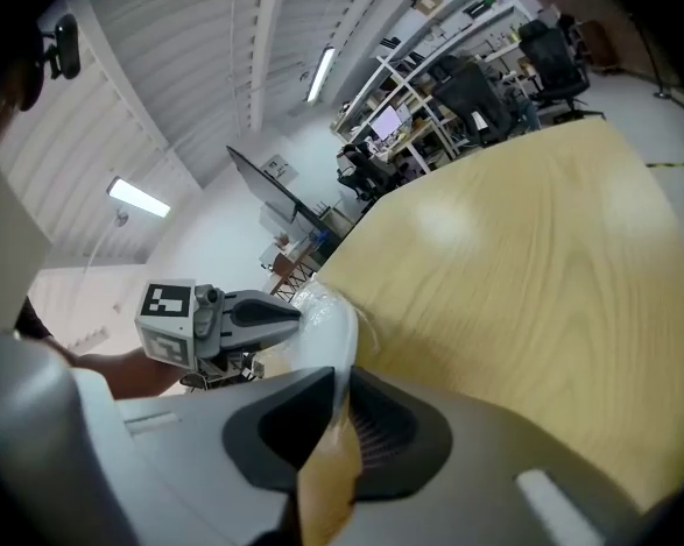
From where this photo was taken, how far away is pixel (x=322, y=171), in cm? About 319 cm from the camera.
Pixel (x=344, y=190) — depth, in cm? Depth: 340 cm.
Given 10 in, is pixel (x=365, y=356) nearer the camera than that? Yes
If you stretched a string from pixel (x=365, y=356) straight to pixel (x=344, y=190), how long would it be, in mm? It's about 3680 mm.
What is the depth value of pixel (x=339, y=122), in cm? 299 cm.
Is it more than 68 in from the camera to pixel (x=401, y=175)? Yes
